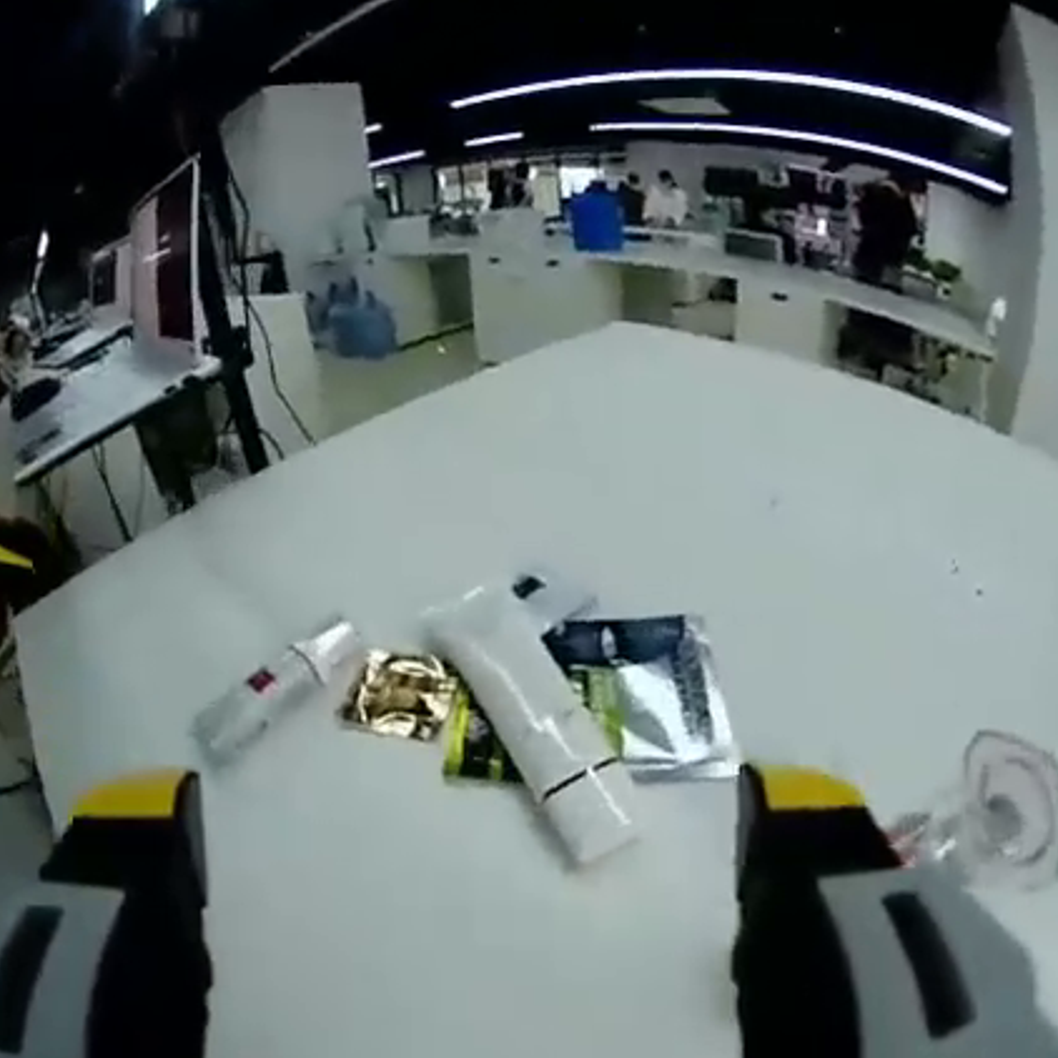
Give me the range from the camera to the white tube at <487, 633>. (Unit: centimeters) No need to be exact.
Roughly 30 cm.
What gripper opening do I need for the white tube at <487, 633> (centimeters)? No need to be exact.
Just about 4 cm.
